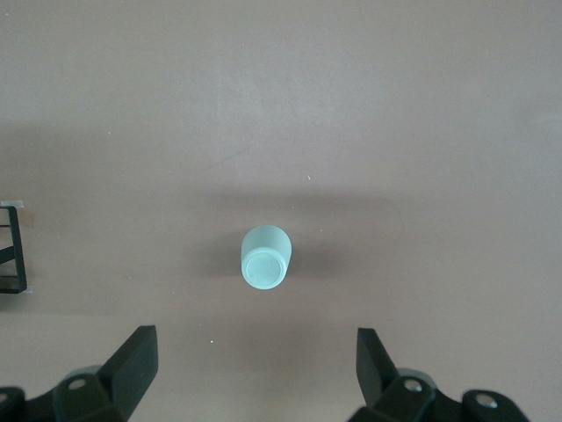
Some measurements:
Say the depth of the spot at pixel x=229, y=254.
50.7 centimeters.
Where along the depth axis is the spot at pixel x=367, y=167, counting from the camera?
48.2 centimeters.
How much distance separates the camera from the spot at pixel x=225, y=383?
55.0 centimeters.
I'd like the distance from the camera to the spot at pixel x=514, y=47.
45.2 centimeters.
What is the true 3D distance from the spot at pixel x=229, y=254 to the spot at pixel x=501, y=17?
49.2 centimeters.
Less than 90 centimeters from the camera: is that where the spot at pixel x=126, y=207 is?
Yes.
